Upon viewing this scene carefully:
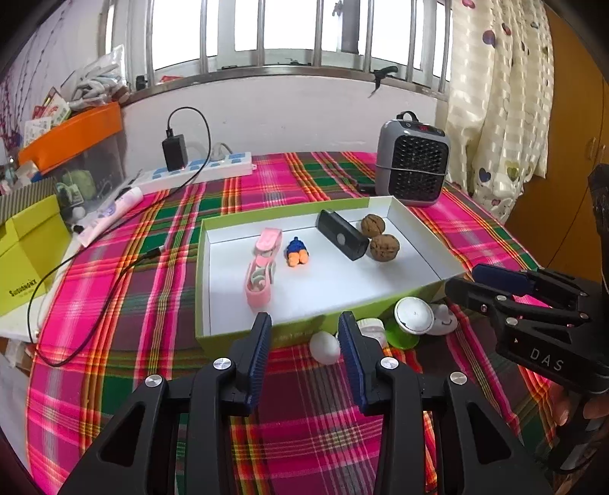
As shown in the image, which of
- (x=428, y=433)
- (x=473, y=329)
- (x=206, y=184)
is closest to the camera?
(x=428, y=433)

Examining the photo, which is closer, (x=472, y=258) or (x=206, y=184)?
(x=472, y=258)

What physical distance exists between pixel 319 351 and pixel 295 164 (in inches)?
15.71

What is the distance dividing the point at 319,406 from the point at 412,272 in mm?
167

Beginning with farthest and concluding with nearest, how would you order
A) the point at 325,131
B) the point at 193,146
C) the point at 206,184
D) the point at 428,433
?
the point at 325,131
the point at 193,146
the point at 206,184
the point at 428,433

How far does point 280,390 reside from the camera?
14.7cm

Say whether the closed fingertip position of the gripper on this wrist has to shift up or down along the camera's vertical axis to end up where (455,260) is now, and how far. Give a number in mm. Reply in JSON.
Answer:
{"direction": "up", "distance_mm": 33}

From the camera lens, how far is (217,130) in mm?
487

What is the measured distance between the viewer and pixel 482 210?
366 millimetres

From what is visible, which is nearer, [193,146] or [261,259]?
[261,259]

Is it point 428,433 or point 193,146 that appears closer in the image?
point 428,433

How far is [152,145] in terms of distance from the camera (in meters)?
0.457

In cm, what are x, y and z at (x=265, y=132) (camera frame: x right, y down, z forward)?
(-9.6, -31.6, 52.1)

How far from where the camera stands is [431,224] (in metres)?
0.304

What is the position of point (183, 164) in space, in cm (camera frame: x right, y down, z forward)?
(-23.4, -18.3, 38.4)

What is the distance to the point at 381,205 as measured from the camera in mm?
291

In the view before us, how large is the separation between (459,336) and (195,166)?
1.580ft

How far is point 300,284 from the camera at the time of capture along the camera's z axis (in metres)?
0.219

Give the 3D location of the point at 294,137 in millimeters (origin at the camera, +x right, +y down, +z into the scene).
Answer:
(-25, -311, 545)

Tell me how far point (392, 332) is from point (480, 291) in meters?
0.081

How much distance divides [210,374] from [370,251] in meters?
0.220

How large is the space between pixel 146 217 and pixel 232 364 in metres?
0.341

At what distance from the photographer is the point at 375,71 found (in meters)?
0.457

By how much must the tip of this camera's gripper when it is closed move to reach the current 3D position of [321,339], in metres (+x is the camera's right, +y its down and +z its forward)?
(0.012, 0.021, 0.025)

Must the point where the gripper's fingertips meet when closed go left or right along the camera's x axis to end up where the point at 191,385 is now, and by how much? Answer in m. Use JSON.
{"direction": "left", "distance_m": 0.040}

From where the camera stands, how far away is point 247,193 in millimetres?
353

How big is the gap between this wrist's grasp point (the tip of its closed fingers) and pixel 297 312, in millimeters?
67
